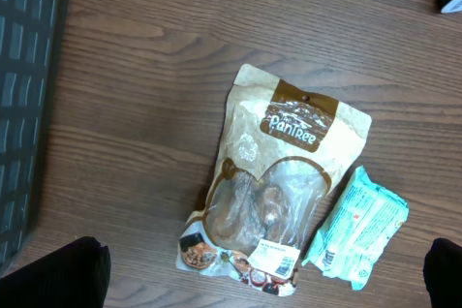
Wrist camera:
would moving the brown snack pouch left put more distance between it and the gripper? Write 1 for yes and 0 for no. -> 0
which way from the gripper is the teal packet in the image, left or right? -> right
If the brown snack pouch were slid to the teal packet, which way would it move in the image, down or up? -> down
